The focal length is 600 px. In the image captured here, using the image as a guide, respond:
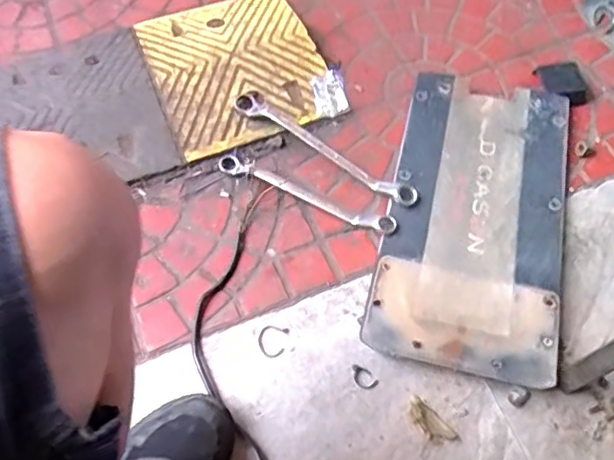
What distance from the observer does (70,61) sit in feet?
2.981

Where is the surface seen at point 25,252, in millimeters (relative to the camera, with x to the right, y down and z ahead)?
(-123, 10, 260)

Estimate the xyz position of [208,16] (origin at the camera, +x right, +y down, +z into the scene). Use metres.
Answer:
(-0.162, -0.351, 0.979)

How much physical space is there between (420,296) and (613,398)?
9.77 inches

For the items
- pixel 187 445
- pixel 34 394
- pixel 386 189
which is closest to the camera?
pixel 34 394

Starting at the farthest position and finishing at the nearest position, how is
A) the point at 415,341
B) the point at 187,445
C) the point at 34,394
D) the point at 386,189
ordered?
the point at 386,189 → the point at 415,341 → the point at 187,445 → the point at 34,394

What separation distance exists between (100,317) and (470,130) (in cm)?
66.2

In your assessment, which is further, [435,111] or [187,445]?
[435,111]

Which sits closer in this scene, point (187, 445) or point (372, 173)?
point (187, 445)

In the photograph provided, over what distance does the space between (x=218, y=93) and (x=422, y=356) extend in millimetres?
483

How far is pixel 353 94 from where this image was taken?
2.992ft

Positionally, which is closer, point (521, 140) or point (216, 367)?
point (216, 367)

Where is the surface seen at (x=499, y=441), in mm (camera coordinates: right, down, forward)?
(216, 236, 667)

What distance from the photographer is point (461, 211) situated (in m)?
0.765

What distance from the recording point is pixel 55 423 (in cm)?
28.3

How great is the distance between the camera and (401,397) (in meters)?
0.681

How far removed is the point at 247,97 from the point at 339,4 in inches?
11.20

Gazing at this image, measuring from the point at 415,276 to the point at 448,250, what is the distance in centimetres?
5.7

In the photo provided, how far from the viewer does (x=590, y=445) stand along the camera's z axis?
2.188ft

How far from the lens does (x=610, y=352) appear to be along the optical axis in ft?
1.865

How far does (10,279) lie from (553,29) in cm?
96.0

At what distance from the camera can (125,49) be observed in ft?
3.087

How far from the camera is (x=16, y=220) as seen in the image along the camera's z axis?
0.258m
